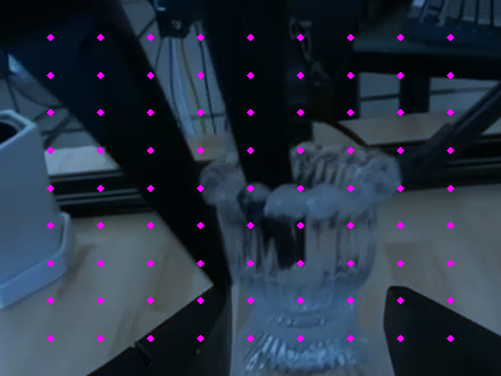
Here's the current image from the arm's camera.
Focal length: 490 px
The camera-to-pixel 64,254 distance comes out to 47 cm.
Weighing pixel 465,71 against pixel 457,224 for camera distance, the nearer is pixel 457,224.
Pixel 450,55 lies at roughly 66 cm from the camera.
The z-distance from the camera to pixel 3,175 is 40 cm.
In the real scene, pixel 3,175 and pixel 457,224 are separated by 40 cm, point to point.
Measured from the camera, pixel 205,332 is 8 cm away.
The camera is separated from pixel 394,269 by 41 cm.
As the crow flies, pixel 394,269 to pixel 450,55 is 39 cm.
